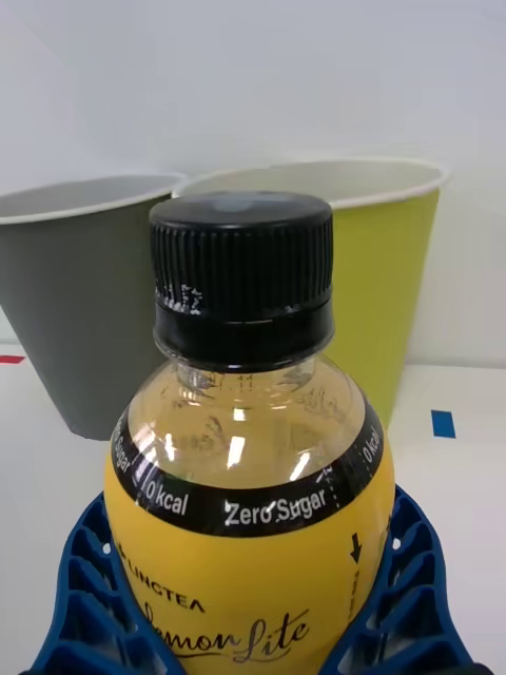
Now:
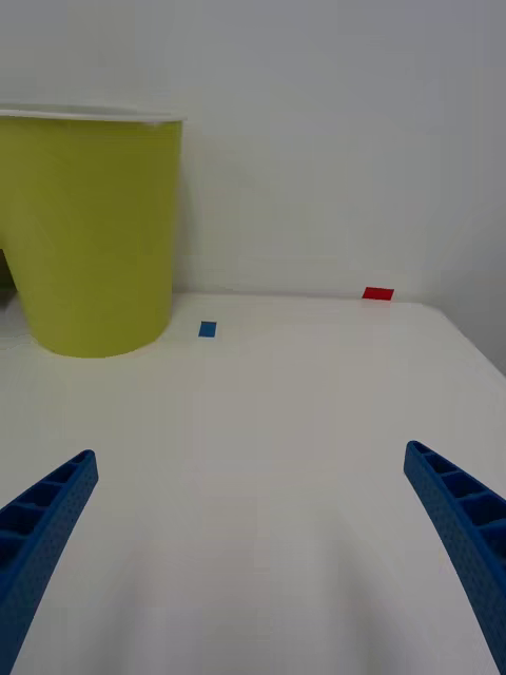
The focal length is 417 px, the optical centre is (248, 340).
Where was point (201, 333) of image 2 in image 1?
[437, 431]
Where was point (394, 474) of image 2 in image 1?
out of view
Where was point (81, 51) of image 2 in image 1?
[299, 102]
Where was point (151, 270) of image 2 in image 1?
[390, 366]
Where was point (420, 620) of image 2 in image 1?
out of view
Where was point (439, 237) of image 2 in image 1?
out of view
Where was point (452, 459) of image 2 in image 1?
out of view
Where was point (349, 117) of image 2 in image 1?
out of view
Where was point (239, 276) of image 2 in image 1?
[474, 345]
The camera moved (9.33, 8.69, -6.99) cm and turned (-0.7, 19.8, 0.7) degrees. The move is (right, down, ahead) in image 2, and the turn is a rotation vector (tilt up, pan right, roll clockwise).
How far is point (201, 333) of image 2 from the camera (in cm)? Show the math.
Match in image 1: (437, 431)
Lens distortion: small
With the camera's turn undone = (437, 431) rotated by (0.7, -19.8, -0.7) degrees = (282, 417)
Shift in y = 417 − 333 = 84 px
Pixels from centre = 417 − 340 = 77 px
Depth = (focal length × move down − pixels from centre × move ahead) ÷ shift = (417 × 8.69 − 77 × (-6.99)) ÷ 84 = (3623.73 − (-538.23)) ÷ 84 = 4161.96 ÷ 84 = 49.5 cm
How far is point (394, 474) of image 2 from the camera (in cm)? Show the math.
Match in image 1: out of view, so can't triangulate
Depth by eye ≈ 32.5 cm
